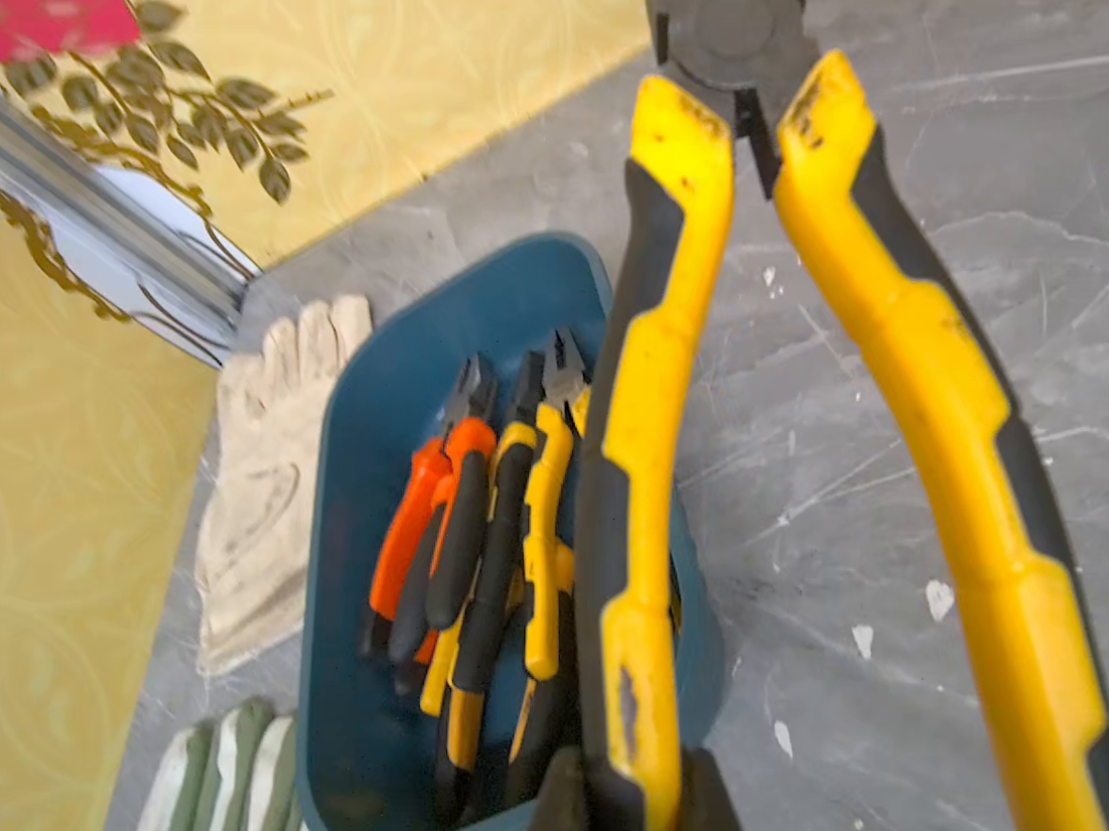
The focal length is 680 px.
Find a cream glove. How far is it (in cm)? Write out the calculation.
Position in the image: (274, 389)
Endpoints: (221, 672), (306, 304)
Span in the image = sqrt((306 - 221)**2 + (672 - 304)**2) = 378 px
Real span ~ 25.3 cm
Depth = focal length * real span / span in the image = 680 * 25.3 / 378 = 45.5 cm
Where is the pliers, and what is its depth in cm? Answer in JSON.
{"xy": [750, 79], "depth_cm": 9.1}
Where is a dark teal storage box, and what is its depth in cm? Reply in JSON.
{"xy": [536, 288], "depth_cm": 35.6}
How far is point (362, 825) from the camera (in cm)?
24.0
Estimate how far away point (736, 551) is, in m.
0.283
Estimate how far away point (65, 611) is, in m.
0.445
